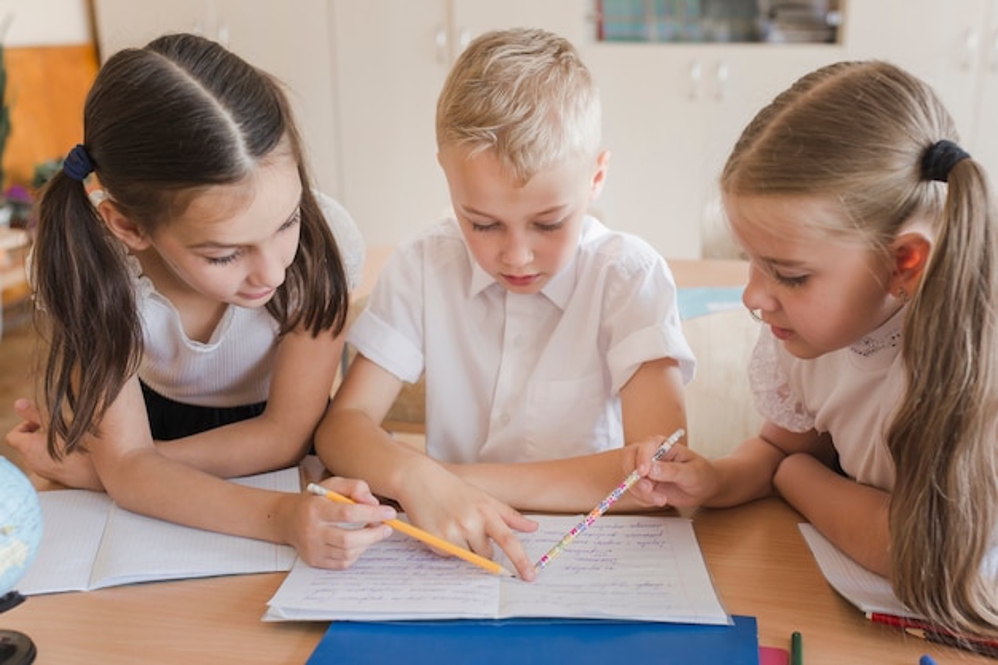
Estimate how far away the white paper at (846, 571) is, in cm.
87.7
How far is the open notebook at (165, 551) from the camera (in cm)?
95.9
